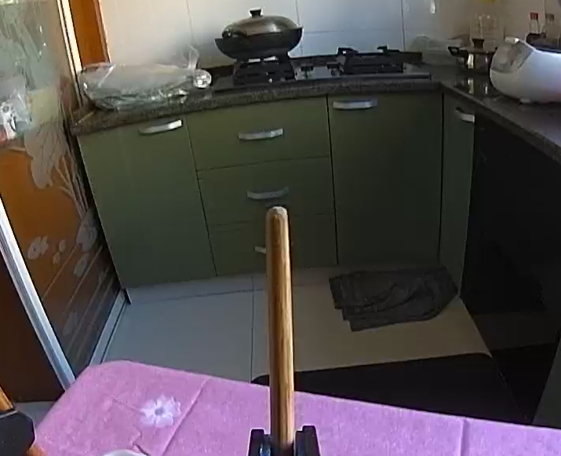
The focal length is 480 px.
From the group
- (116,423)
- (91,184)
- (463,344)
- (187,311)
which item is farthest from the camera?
(187,311)

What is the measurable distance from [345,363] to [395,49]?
130.1 centimetres

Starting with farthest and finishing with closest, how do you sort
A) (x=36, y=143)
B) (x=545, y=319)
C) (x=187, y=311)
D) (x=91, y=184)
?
(x=187, y=311) → (x=91, y=184) → (x=36, y=143) → (x=545, y=319)

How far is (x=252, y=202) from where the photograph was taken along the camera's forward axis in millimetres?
1751

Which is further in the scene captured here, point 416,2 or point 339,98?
point 416,2

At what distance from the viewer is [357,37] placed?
1.99 metres

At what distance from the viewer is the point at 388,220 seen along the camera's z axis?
179.3cm

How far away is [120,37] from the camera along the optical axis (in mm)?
1950

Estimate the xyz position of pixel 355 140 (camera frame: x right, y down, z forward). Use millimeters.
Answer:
(257, -307, 1649)

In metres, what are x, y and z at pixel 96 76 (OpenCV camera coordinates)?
(-0.660, -0.584, 1.640)

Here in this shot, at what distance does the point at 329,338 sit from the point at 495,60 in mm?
1064

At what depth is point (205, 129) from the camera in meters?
1.62

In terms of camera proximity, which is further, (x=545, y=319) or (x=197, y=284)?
(x=197, y=284)

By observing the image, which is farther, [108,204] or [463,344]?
[108,204]

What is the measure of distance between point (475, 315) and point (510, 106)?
69.8 centimetres

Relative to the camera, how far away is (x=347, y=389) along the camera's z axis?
139.0 centimetres

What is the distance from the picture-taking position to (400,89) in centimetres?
157.0

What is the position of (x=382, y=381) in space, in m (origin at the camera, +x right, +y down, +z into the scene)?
(0.316, 0.463, 1.405)

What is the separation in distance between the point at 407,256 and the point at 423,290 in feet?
0.54

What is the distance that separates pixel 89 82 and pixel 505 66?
1.38m

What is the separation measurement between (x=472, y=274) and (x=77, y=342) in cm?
132.7

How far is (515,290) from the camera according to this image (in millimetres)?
1168

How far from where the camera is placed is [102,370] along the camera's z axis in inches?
20.17
